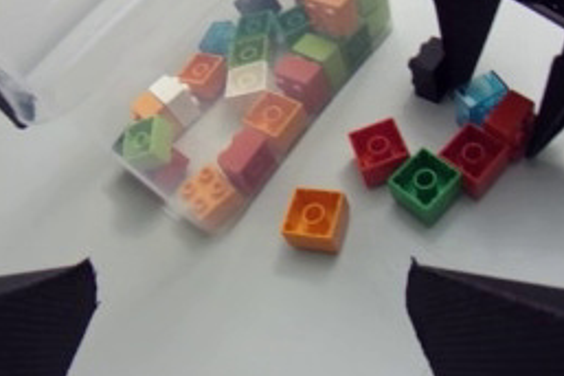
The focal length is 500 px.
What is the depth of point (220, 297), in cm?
30.2
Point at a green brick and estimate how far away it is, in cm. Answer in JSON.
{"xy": [424, 183], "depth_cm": 28.5}
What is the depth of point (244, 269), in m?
0.31
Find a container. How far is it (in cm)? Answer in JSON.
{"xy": [185, 23], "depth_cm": 22.8}
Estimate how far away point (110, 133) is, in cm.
22.9
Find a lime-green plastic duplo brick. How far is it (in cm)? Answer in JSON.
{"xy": [317, 45], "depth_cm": 32.1}
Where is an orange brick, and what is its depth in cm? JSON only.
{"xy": [317, 218], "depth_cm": 29.7}
